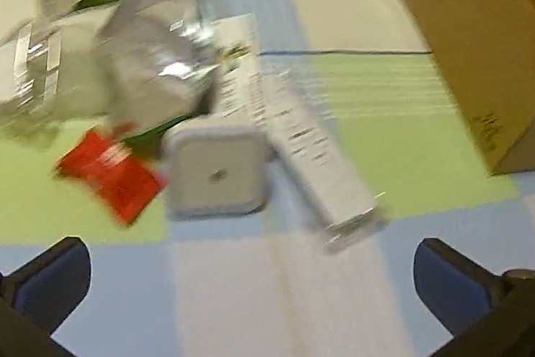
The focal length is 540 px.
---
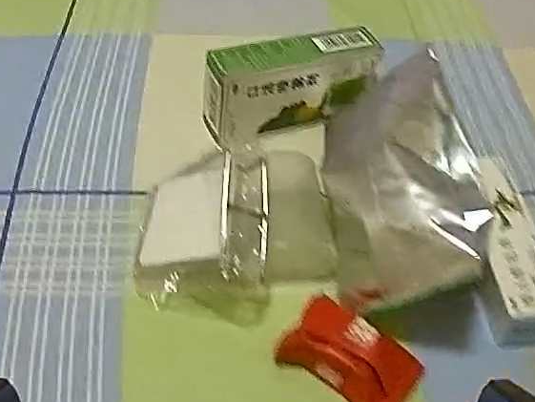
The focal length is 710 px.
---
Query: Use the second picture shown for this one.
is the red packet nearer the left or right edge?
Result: right
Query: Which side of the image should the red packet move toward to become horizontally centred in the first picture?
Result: right
